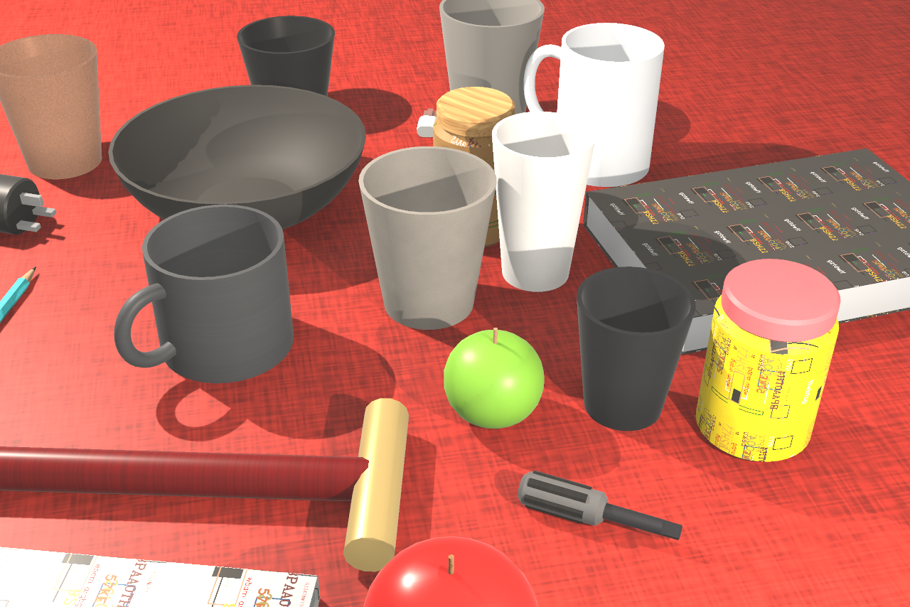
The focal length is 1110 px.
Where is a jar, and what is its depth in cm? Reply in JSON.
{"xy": [768, 359], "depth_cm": 60.9}
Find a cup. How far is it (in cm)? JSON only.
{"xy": [539, 195], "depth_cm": 74.4}
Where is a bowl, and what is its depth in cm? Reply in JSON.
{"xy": [239, 151], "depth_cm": 93.6}
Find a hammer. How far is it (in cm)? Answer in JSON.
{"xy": [244, 477], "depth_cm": 61.7}
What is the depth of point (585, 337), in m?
0.653
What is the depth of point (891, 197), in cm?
85.0
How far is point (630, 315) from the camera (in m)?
0.693
